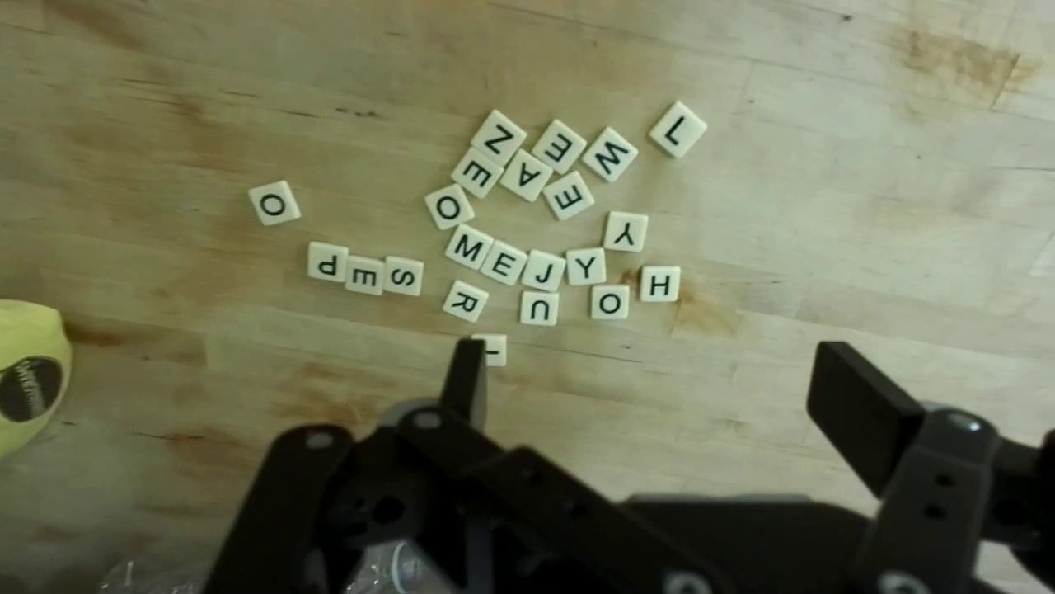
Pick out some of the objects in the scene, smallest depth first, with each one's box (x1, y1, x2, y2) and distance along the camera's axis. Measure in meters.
white letter tile: [649, 101, 707, 158], 0.268 m
white letter tile: [471, 110, 527, 166], 0.271 m
white letter tile: [532, 120, 587, 175], 0.273 m
white letter tile: [583, 127, 639, 182], 0.274 m
white letter tile: [451, 148, 504, 199], 0.279 m
white letter tile: [542, 171, 595, 221], 0.283 m
white letter tile: [424, 184, 475, 230], 0.286 m
white letter tile: [248, 181, 301, 226], 0.287 m
white letter tile: [603, 211, 649, 252], 0.291 m
yellow bag: [0, 300, 71, 458], 0.295 m
white letter tile: [445, 224, 494, 271], 0.295 m
white letter tile: [480, 240, 528, 285], 0.299 m
white letter tile: [566, 248, 607, 286], 0.300 m
white letter tile: [307, 242, 349, 283], 0.300 m
white letter tile: [522, 249, 566, 292], 0.301 m
white letter tile: [384, 256, 424, 296], 0.303 m
white letter tile: [443, 280, 489, 323], 0.310 m
white letter tile: [591, 285, 630, 320], 0.311 m

